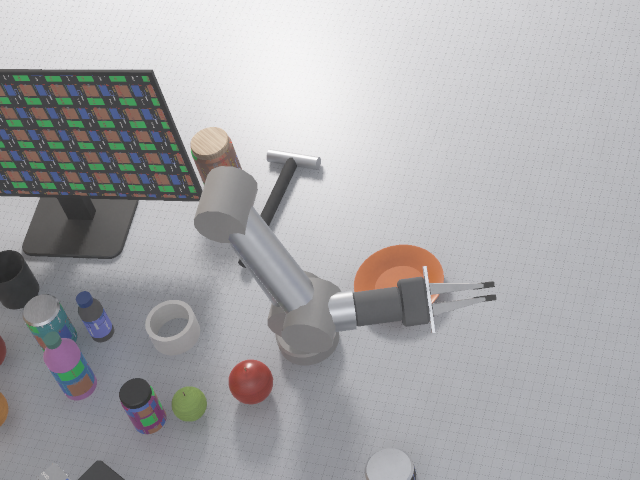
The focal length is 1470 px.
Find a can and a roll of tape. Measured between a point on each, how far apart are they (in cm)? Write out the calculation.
Can: at (47, 318), depth ≈ 274.7 cm
Roll of tape: at (168, 314), depth ≈ 281.3 cm
Gap in the image plane ≈ 21.9 cm
Depth gap = 281.3 - 274.7 = 6.6 cm
Straight-line distance = √(gap in the image plane² + depth gap²) = √(21.9² + 6.6²) = 22.9 cm
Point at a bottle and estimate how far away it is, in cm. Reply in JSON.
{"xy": [94, 317], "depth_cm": 276.6}
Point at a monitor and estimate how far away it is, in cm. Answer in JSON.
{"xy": [88, 155], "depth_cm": 281.6}
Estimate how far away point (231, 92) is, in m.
3.168
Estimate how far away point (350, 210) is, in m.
2.903
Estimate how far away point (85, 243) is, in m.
2.975
